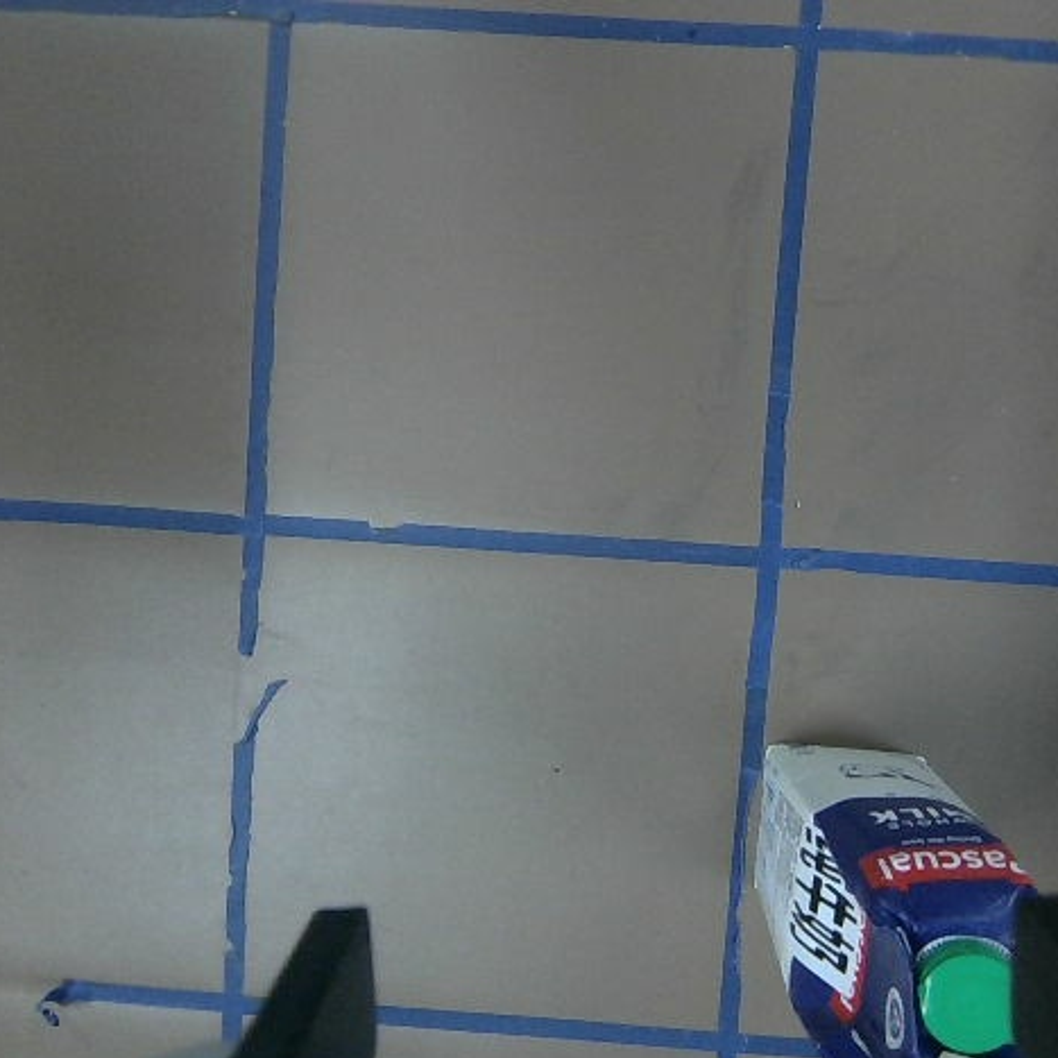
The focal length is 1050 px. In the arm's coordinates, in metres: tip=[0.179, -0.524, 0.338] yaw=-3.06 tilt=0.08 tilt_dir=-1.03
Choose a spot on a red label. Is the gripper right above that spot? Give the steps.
Red label: at (902, 866)
Where the gripper would land: (661, 650)
Offset right in the image ≈ 0.075 m
Offset up in the image ≈ -0.051 m
Image right, in the arm's axes = (cos(yaw), sin(yaw)) = (cos(-3.06), sin(-3.06)) = (-0.997, -0.082)
Image up, in the arm's axes = (-sin(yaw), cos(yaw)) = (0.082, -0.997)
Move = offset right · image right + offset up · image up = 0.075 · (-0.997, -0.082) + (-0.051) · (0.082, -0.997) = (-0.079, 0.045) m
Goal = tip + move = (0.179, -0.524) + (-0.079, 0.045) = (0.100, -0.479) m
Distance to move = √((-0.079)² + 0.045²) = 0.091 m
Lined up (within 0.02 m)? 0.091 ≥ 0.02, so no
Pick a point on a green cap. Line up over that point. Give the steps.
Green cap: at (961, 968)
Where the gripper would land: (661, 650)
Offset right in the image ≈ 0.085 m
Offset up in the image ≈ -0.073 m
Image right, in the arm's axes = (cos(yaw), sin(yaw)) = (cos(-3.06), sin(-3.06)) = (-0.997, -0.082)
Image up, in the arm's axes = (-sin(yaw), cos(yaw)) = (0.082, -0.997)
Move = offset right · image right + offset up · image up = 0.085 · (-0.997, -0.082) + (-0.073) · (0.082, -0.997) = (-0.091, 0.066) m
Goal = tip + move = (0.179, -0.524) + (-0.091, 0.066) = (0.088, -0.458) m
Distance to move = √((-0.091)² + 0.066²) = 0.112 m
Lined up already (within 0.02 m)? 0.112 ≥ 0.02, so no
